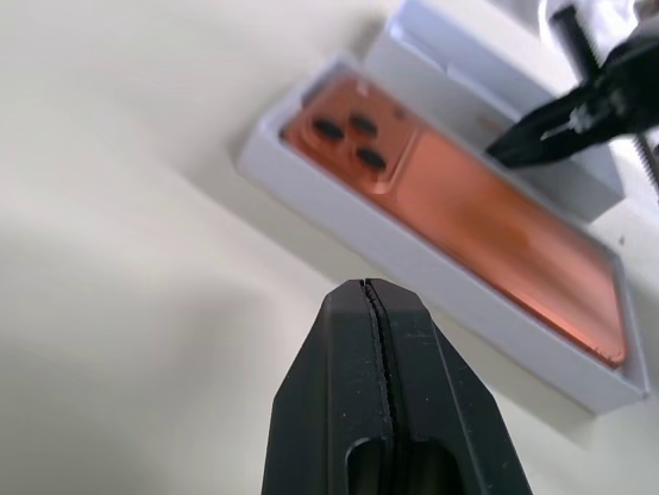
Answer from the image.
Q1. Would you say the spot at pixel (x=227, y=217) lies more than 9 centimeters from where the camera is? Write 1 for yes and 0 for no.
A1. 1

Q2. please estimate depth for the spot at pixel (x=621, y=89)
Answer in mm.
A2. 223 millimeters

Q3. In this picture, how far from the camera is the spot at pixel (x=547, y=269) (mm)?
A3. 203 millimeters

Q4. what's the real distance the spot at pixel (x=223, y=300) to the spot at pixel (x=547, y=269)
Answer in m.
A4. 0.141 meters

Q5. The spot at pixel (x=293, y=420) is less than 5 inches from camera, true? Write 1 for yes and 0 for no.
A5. 1

